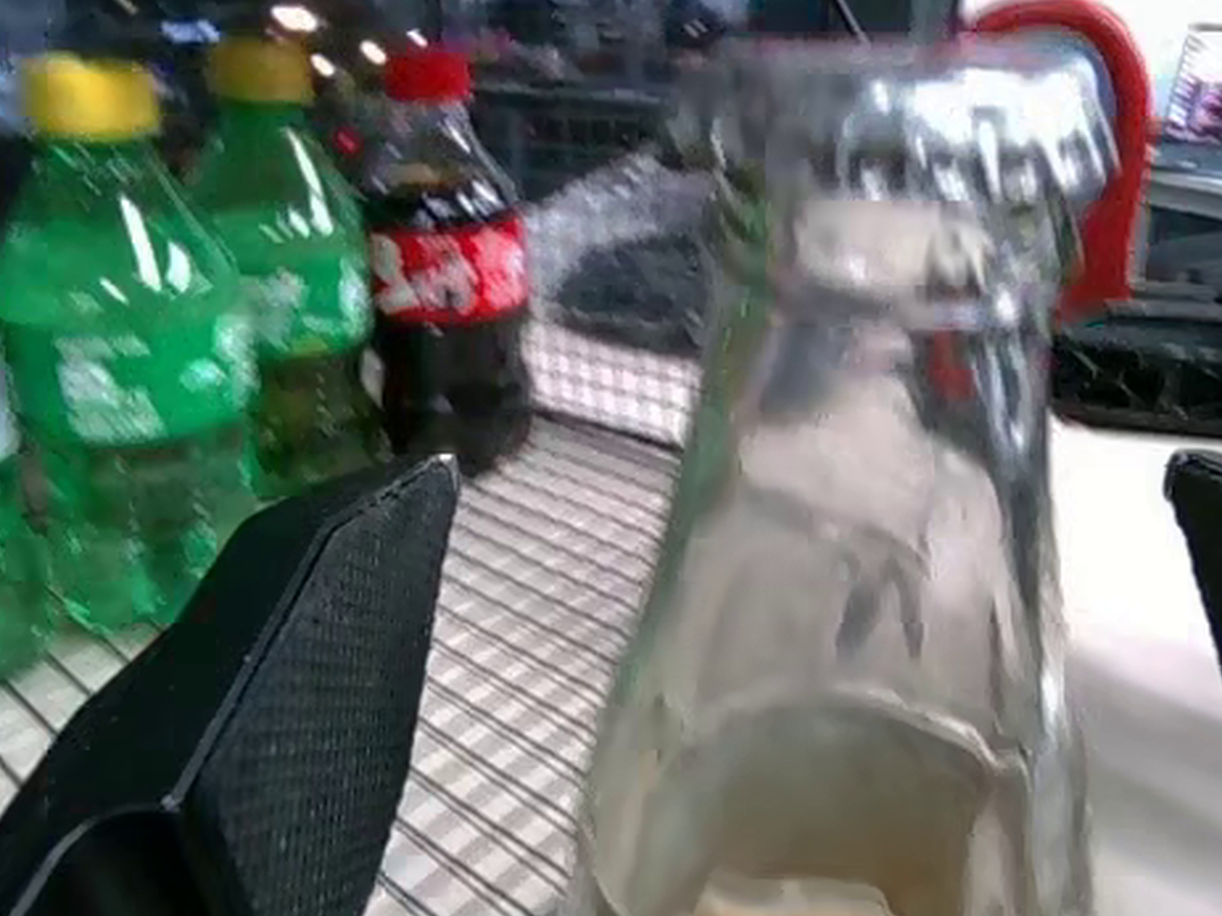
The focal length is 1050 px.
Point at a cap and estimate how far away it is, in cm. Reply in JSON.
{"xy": [75, 96], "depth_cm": 25.0}
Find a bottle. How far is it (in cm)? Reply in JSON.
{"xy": [117, 294], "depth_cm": 26.4}
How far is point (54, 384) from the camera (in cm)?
26.3
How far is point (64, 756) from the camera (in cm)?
5.8
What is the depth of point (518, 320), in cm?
39.8
